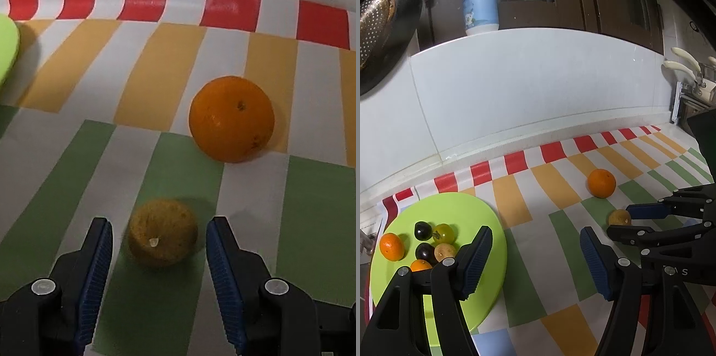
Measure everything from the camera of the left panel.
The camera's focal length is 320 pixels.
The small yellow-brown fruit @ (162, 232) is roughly twenty-eight millimetres across.
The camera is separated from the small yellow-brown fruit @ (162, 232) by one hundred fifteen millimetres.
